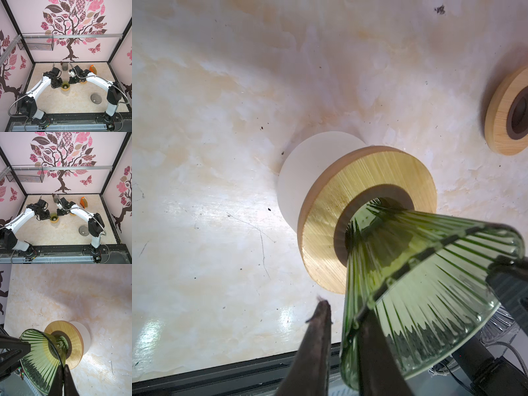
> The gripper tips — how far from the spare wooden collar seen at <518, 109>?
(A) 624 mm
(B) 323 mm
(B) 323 mm
